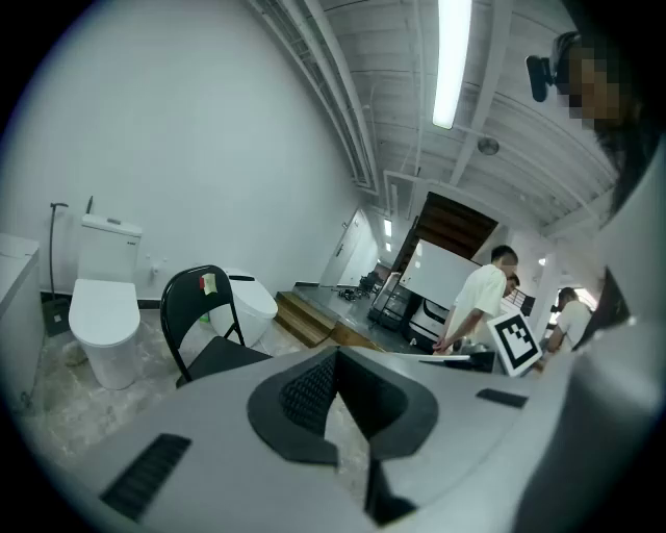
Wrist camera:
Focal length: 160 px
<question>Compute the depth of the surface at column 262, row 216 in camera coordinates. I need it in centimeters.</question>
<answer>161.9 cm.</answer>
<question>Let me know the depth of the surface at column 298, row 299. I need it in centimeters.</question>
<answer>Maybe 255.8 cm.</answer>
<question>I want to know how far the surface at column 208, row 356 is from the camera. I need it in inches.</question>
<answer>About 21.7 in from the camera.</answer>
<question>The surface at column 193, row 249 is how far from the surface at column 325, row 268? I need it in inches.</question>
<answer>I get 105.5 in.</answer>
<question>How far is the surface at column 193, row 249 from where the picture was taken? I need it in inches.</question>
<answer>Its depth is about 43.2 in.</answer>
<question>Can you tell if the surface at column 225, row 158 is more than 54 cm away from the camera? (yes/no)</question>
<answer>yes</answer>
